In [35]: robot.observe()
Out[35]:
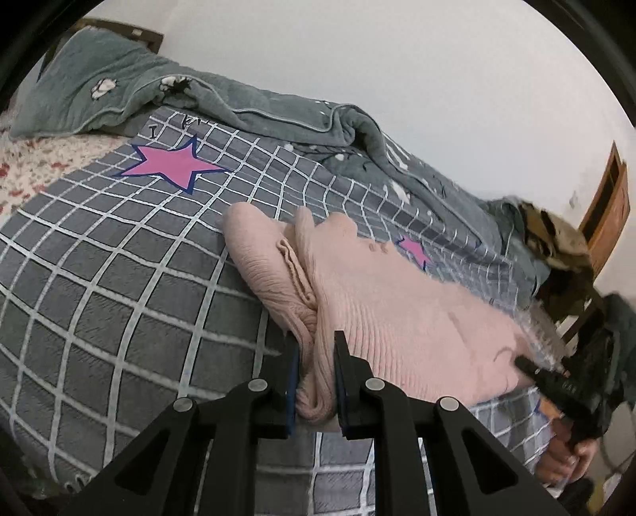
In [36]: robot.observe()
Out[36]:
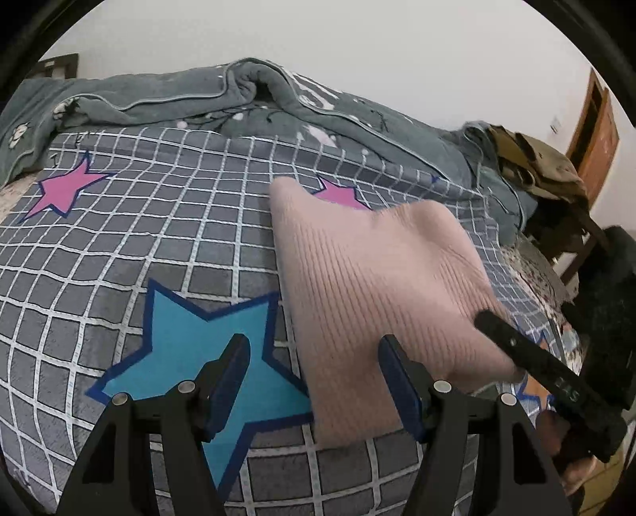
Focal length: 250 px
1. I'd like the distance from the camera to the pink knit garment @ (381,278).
15.9 cm.
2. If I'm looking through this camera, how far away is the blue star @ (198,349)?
14.8 cm.
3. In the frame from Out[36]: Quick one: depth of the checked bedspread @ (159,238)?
21.2 cm.
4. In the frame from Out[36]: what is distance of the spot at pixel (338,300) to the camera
14.6 cm.
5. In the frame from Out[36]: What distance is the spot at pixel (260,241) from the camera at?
25.7 cm.
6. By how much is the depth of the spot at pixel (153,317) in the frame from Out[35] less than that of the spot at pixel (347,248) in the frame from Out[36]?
5.6 cm.
